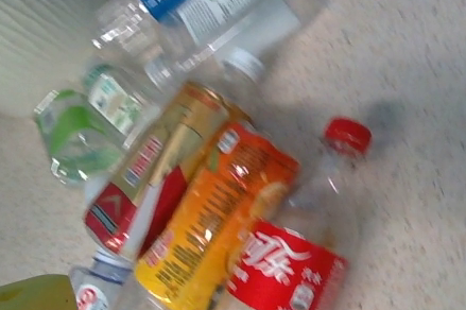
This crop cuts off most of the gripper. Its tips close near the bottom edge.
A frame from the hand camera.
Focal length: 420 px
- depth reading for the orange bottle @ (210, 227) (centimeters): 26.3
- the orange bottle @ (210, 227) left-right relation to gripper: left
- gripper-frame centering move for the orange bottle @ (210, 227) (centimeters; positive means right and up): -4.2, -9.4
